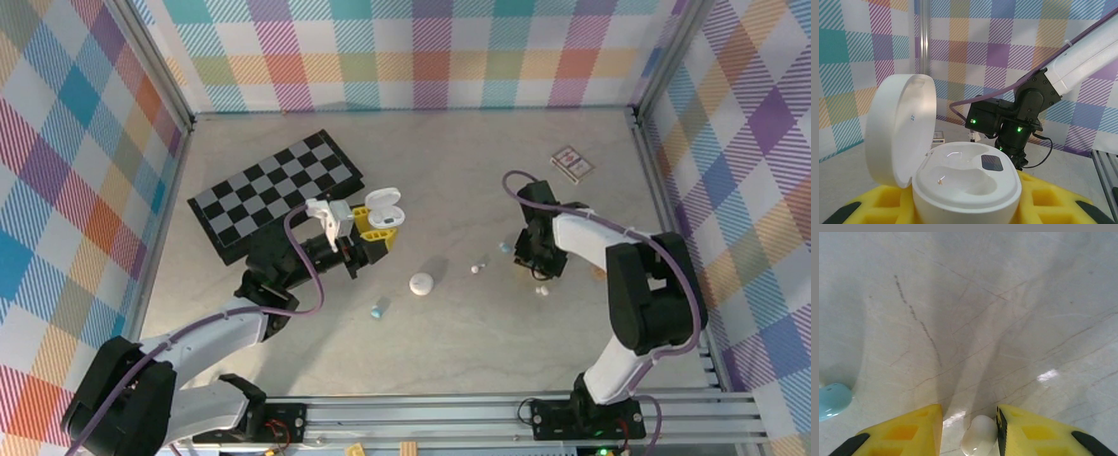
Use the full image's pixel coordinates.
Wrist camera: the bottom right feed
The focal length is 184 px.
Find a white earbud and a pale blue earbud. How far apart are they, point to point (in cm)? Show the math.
White earbud: at (978, 439), depth ~ 8.5 cm
Pale blue earbud: at (833, 400), depth ~ 8.3 cm
Gap across the image ~ 6.9 cm
Depth gap = 8.5 - 8.3 = 0.2 cm
Distance = sqrt(gap across the image**2 + depth gap**2) = sqrt(6.9**2 + 0.2**2) = 6.9 cm
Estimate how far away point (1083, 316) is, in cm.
8.1
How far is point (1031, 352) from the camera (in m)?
0.085
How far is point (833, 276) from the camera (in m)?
0.080
